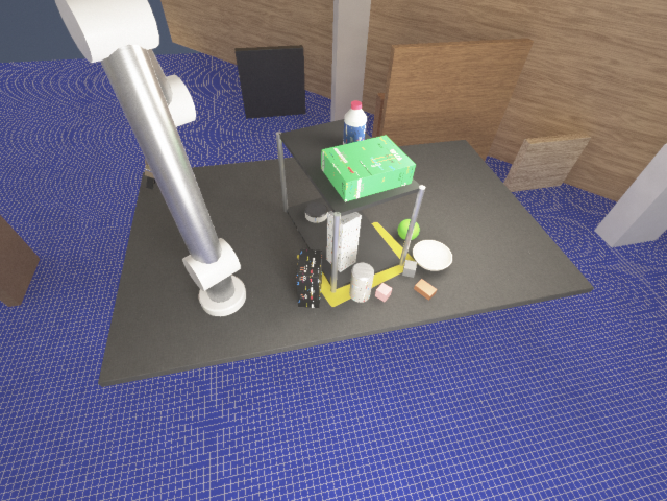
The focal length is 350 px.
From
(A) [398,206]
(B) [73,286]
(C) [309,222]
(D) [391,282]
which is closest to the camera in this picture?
(D) [391,282]

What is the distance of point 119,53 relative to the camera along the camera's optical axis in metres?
0.593

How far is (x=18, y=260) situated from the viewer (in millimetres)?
2051

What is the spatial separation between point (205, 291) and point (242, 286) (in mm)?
109

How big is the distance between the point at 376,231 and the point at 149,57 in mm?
865

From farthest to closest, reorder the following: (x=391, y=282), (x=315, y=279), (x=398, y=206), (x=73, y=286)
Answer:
(x=73, y=286) → (x=398, y=206) → (x=391, y=282) → (x=315, y=279)

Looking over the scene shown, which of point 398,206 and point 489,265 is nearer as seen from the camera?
point 489,265

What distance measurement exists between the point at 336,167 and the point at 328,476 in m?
1.323

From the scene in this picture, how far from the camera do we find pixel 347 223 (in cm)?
101.2

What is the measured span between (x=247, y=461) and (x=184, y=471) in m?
0.262

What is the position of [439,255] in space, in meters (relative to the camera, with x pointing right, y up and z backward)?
(0.369, -0.016, -1.234)

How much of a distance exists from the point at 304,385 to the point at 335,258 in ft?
3.339

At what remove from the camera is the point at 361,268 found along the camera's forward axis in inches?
40.80

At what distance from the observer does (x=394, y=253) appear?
1.227 metres

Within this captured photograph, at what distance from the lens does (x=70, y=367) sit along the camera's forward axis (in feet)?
5.873

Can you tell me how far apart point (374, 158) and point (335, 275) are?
0.355 m

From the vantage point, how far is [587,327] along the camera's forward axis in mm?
2036

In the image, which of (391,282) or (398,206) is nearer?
(391,282)

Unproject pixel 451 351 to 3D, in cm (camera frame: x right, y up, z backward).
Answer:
(64.0, -54.4, -191.2)

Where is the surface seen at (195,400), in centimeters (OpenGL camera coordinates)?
(-66.6, -72.1, -170.3)

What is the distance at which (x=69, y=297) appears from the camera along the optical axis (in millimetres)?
2064

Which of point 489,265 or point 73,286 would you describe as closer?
point 489,265

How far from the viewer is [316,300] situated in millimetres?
1052
